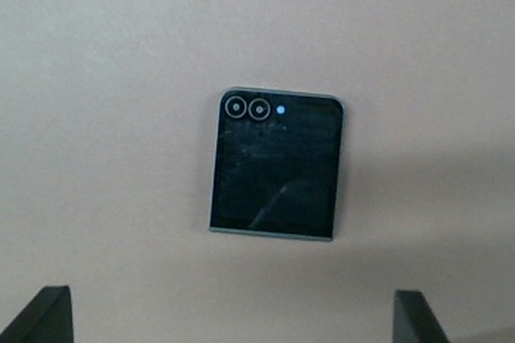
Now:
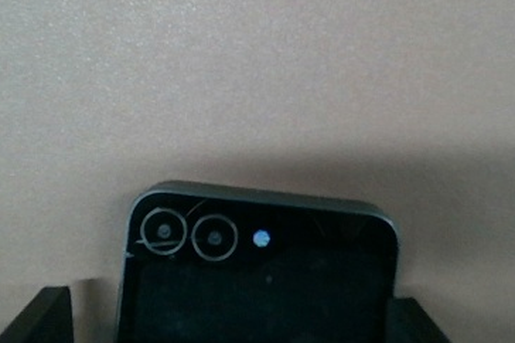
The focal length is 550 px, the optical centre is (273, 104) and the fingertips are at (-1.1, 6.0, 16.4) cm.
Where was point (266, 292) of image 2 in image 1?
[284, 135]
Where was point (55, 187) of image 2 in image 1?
[175, 88]
